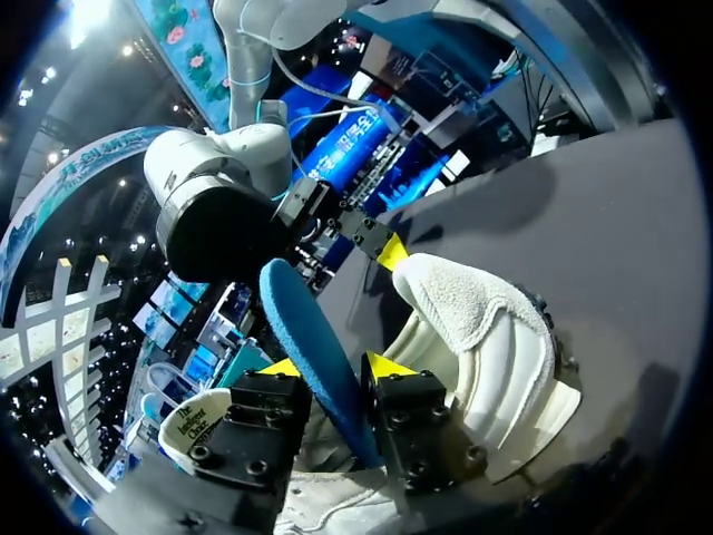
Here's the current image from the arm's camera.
Would point (235, 367) be more than 0.78 meters from the camera in this shot?
no
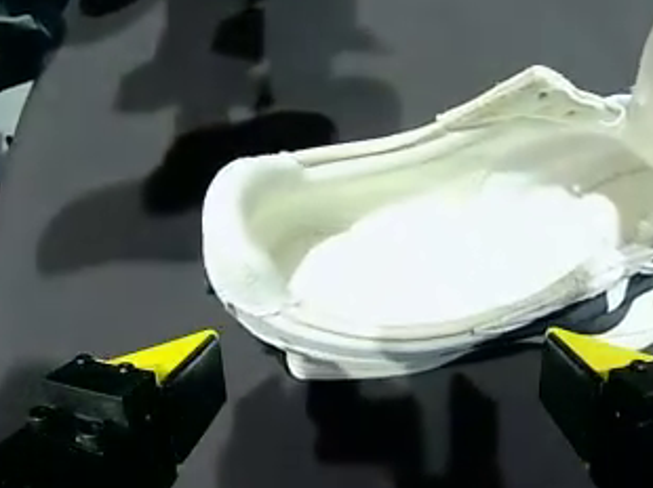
Would point (588, 285) be more than 0.075 meters from the camera in this shot?
yes
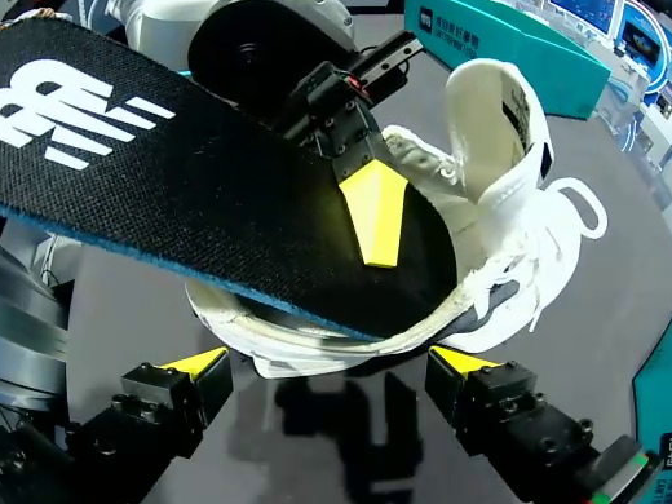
Would point (504, 51) be more than 0.1 meters from the camera in this shot?
yes
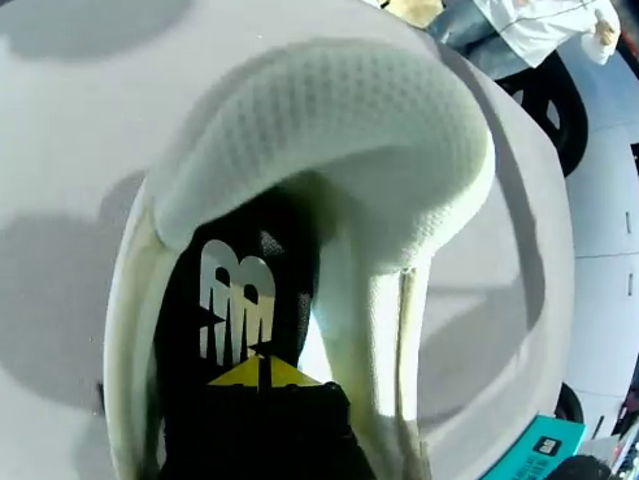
Would point (495, 324) be more than 0.11 meters from the camera in this shot?
yes
